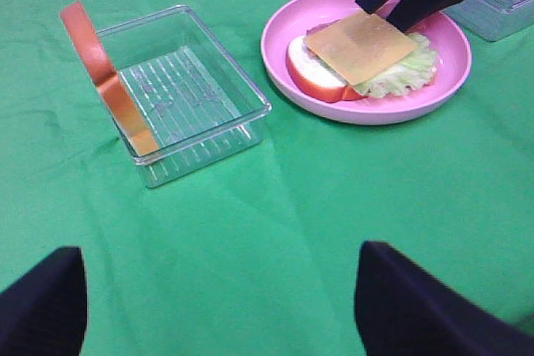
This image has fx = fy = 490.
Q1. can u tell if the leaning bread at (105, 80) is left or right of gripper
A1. Left.

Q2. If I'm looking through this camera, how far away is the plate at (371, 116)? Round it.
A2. Roughly 46 cm.

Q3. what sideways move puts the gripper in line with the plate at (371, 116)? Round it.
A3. Right 15 cm.

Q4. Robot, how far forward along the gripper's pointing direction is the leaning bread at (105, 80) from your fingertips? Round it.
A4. Roughly 28 cm.

